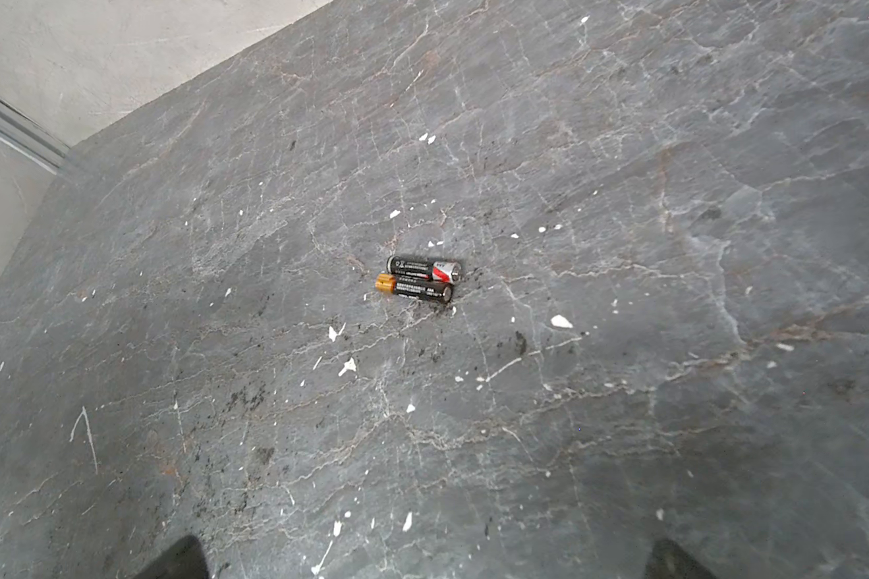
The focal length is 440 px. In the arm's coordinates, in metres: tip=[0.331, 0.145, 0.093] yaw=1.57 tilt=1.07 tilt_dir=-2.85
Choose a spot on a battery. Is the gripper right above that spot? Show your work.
Battery: pixel (404, 264)
Going straight down, the gripper lands at: (531, 567)
Gap right in the image ≈ -0.048 m
Gap up in the image ≈ 0.131 m
Image right, in the arm's axes = (cos(yaw), sin(yaw)) = (cos(1.57), sin(1.57)) = (0.001, 1.000)
Image up, in the arm's axes = (-sin(yaw), cos(yaw)) = (-1.000, 0.001)
Move = gap right × image right + gap up × image up = -0.048 × (0.001, 1.000) + 0.131 × (-1.000, 0.001) = (-0.131, -0.048) m
Target = tip + move = (0.331, 0.145) + (-0.131, -0.048) = (0.200, 0.097) m
Length of the move = √((-0.131)² + (-0.048)²) = 0.140 m
Lined up (within 0.02 m)? 0.140 ≥ 0.02, so no
